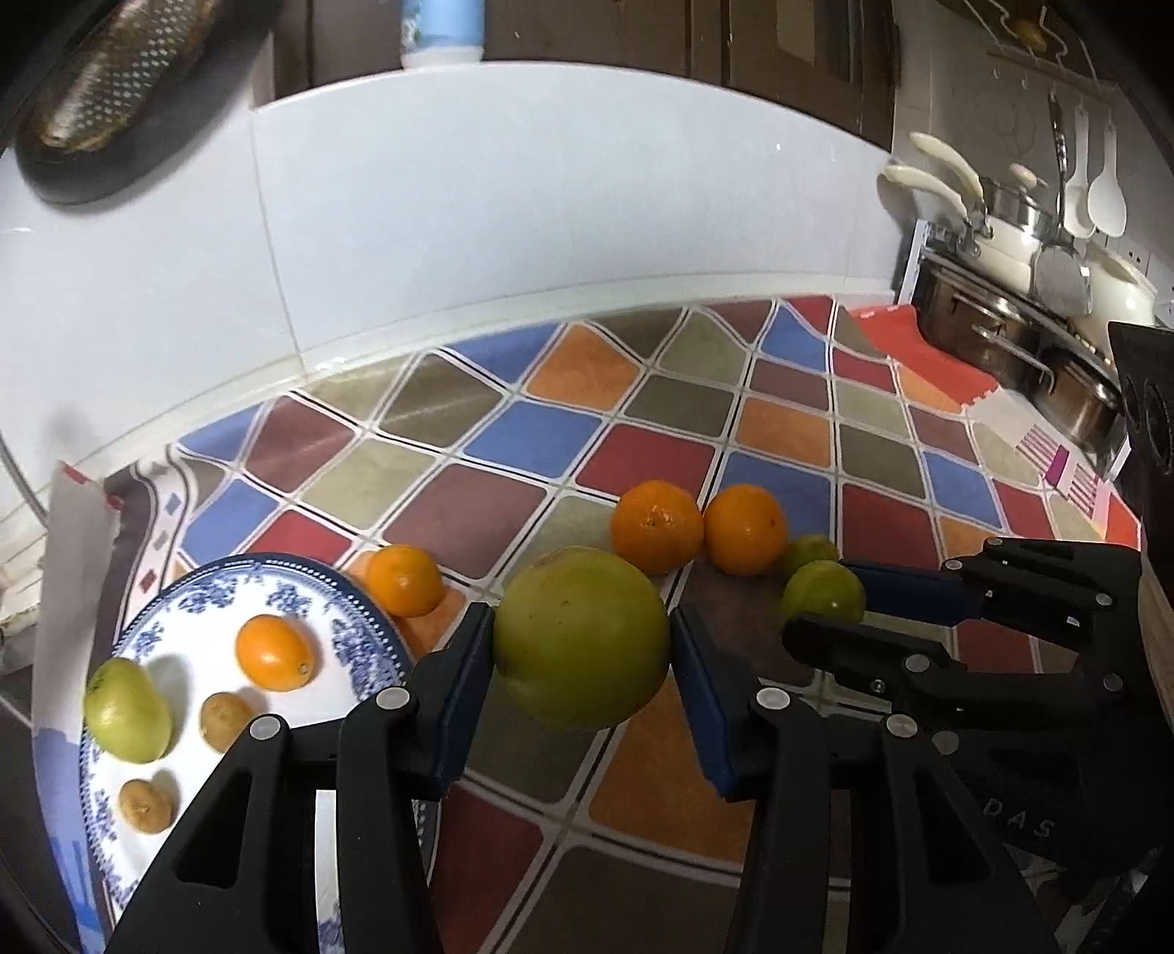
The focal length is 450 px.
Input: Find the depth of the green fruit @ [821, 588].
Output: Estimated at 5.2 inches.
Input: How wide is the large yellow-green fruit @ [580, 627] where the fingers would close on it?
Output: I'd put it at 1.8 inches.
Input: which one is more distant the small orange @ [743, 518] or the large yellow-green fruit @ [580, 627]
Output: The farther one is the small orange.
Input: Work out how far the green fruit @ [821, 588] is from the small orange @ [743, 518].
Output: Roughly 2.3 inches.
